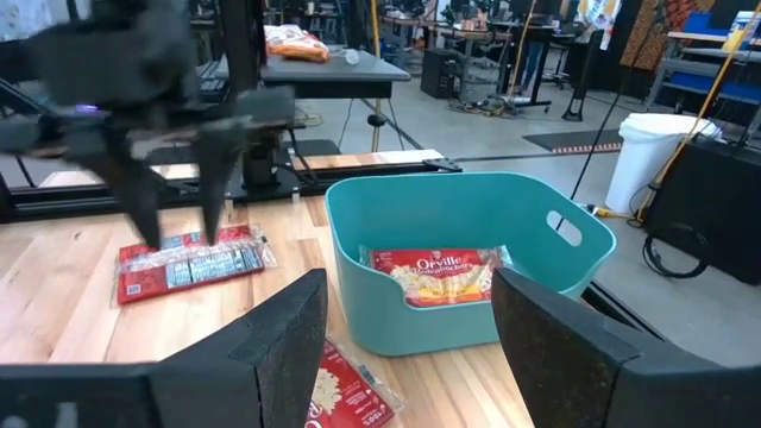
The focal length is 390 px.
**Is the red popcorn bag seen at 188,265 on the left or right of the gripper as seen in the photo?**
left

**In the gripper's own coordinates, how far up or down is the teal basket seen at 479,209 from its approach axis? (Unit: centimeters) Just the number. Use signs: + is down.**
+11.7

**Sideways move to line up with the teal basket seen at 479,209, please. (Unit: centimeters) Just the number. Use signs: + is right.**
+12.6

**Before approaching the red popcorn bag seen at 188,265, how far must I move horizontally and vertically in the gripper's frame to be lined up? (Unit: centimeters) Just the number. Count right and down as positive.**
-24.4, +16.7

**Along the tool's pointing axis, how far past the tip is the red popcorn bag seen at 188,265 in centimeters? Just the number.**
32.3

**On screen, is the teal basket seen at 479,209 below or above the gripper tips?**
above

